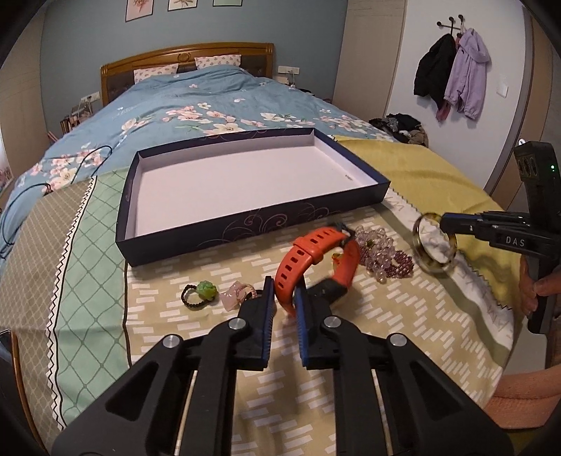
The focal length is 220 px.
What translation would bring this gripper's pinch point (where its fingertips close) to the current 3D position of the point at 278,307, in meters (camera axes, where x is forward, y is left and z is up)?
(0.017, 0.003, -0.023)

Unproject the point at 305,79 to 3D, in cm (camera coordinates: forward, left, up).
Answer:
(209.0, -26.9, 170.8)

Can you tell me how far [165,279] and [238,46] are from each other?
229.4 centimetres

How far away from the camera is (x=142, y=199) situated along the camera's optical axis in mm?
215

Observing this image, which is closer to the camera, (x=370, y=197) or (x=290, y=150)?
(x=370, y=197)

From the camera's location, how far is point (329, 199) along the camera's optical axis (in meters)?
0.207

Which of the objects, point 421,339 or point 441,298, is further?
point 441,298

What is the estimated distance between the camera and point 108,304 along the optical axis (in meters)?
0.120

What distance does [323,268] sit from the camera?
6.96 inches

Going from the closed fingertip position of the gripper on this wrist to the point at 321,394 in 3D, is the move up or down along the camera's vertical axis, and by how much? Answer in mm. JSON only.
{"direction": "down", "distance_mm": 69}

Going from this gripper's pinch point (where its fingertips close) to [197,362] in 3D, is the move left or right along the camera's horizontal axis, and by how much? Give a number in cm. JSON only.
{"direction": "left", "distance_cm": 3.1}

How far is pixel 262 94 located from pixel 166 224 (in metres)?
1.222

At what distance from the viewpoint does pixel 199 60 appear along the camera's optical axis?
1.436 metres

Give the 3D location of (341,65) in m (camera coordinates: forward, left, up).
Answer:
(1.989, -0.700, 1.928)

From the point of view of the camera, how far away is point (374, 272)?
0.178m

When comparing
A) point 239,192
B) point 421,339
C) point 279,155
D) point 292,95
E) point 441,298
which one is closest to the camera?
point 421,339

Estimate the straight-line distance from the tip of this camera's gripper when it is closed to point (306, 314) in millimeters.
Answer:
46

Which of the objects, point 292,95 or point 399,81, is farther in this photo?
point 399,81

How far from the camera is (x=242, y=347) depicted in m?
0.068

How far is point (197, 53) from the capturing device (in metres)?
1.428

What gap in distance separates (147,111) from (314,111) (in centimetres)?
77.4

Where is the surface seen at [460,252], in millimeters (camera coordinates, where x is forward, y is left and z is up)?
(202, -224, -33)

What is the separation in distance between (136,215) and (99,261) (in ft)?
0.222

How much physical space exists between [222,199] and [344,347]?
198 millimetres

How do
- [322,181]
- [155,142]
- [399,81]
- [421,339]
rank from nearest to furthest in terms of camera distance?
1. [421,339]
2. [322,181]
3. [155,142]
4. [399,81]

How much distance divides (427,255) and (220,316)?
198 mm

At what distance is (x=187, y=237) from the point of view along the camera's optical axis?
0.160 metres
